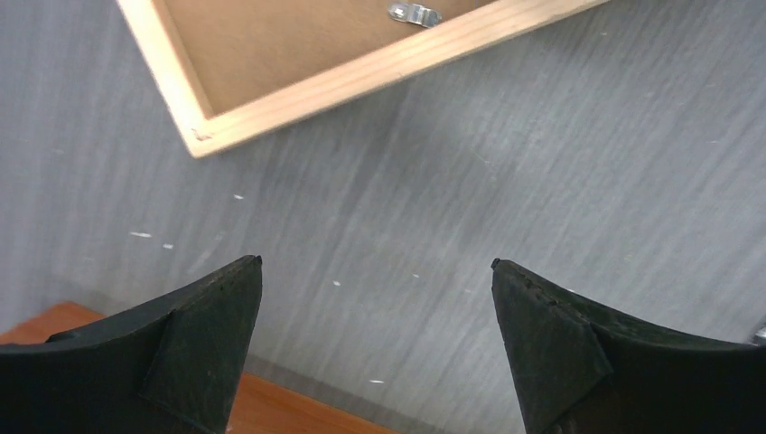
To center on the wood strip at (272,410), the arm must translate left.
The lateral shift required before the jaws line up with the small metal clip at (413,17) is 0.016 m right.
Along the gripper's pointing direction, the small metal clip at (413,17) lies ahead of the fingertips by 0.101 m.
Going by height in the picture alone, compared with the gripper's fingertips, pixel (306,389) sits lower.
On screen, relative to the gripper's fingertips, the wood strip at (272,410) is lower.
